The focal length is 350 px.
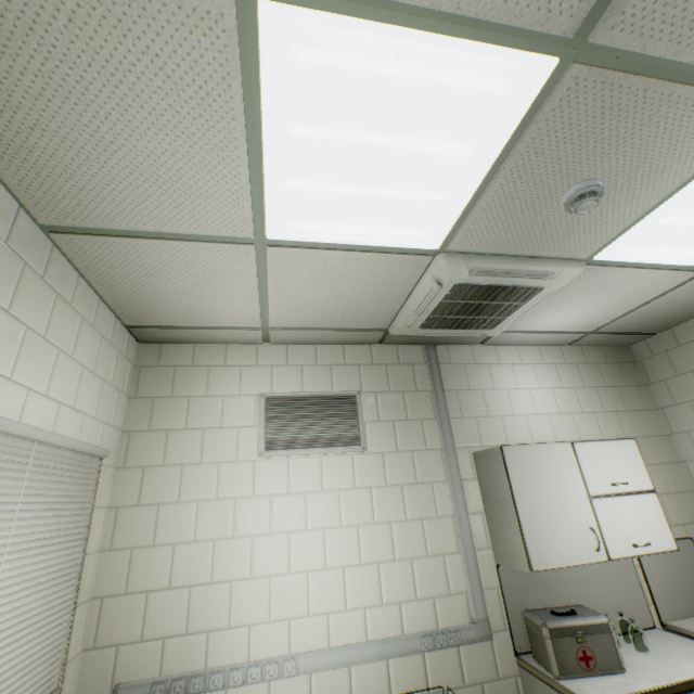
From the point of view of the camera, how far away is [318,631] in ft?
7.36

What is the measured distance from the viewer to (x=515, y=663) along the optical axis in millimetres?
2373

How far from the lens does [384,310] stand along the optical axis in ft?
8.46

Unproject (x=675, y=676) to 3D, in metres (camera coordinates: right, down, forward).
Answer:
(1.89, 1.90, 2.00)

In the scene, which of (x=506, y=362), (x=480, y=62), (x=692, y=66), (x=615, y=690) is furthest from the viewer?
(x=506, y=362)

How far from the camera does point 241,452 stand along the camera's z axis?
8.48 feet

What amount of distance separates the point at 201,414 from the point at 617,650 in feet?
10.2

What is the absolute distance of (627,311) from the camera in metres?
2.96

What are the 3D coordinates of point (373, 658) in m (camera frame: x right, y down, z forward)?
(0.17, 1.98, 2.21)

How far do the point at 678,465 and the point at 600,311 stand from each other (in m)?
1.75

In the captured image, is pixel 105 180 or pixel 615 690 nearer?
pixel 105 180

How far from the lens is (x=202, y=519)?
2.37 meters

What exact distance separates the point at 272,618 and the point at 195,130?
2704 mm

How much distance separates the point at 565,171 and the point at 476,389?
2017mm

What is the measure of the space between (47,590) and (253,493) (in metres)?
1.14

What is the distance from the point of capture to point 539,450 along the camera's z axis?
8.48 feet

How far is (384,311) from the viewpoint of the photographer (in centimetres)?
259

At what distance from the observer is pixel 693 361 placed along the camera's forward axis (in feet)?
10.4

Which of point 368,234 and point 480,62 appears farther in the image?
point 368,234

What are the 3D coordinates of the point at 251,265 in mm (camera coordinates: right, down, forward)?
(-544, -464, 1966)

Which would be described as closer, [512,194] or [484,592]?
[512,194]

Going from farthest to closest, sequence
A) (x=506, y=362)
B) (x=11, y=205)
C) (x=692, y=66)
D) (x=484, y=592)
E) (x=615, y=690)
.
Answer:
(x=506, y=362) > (x=484, y=592) > (x=615, y=690) > (x=11, y=205) > (x=692, y=66)

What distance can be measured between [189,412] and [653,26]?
303cm
